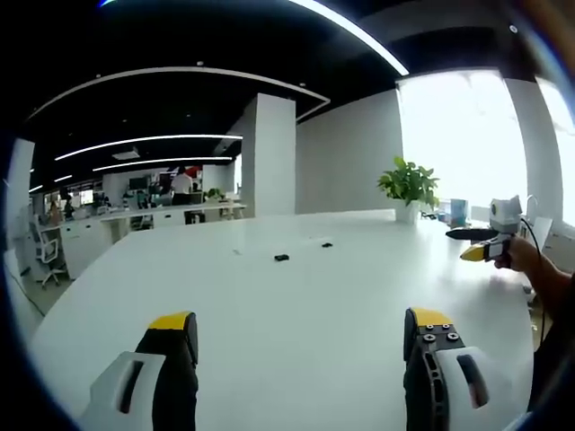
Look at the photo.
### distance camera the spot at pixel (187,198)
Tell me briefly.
It's 3.243 metres away.

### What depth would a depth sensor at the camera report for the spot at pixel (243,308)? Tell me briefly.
That's 0.232 metres.

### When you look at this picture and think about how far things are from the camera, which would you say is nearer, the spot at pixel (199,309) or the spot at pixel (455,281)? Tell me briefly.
Pretty sure it's the spot at pixel (199,309).

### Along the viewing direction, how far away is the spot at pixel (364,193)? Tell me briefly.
2.681 metres, roughly.

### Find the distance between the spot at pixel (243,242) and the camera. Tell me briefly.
The camera is 0.554 metres from the spot at pixel (243,242).

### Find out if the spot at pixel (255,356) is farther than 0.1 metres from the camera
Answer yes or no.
Yes.

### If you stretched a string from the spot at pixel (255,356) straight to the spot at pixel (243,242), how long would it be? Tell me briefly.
Best guess: 0.427 metres.

